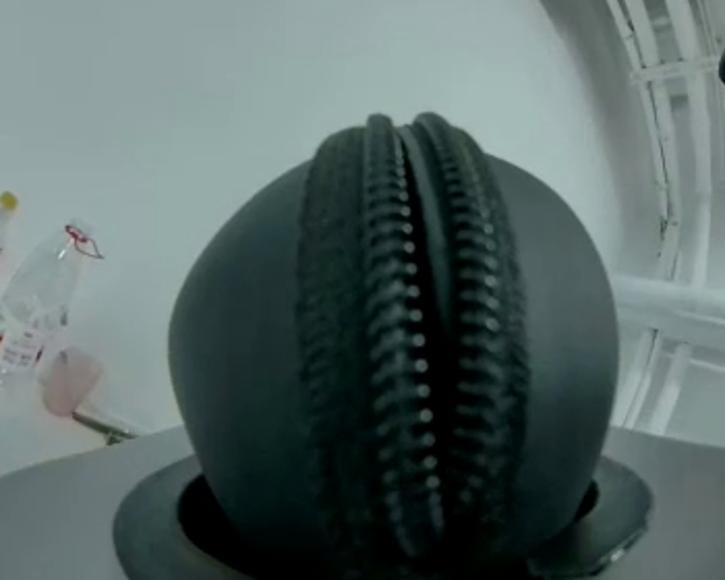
- Estimate the camera's range to the spot at pixel (628, 106).
- Depth: 1.361 m.
- Estimate the camera's range to the spot at pixel (407, 102).
- Depth: 0.674 m.
- Estimate the camera's range to the spot at pixel (603, 71).
- Depth: 1.269 m.
- Estimate the camera's range to the spot at pixel (286, 7).
- Depth: 0.483 m.
- Estimate the camera's range to the spot at pixel (297, 40).
- Depth: 0.514 m.
- Estimate the camera's range to the spot at pixel (665, 228).
- Depth: 1.450 m.
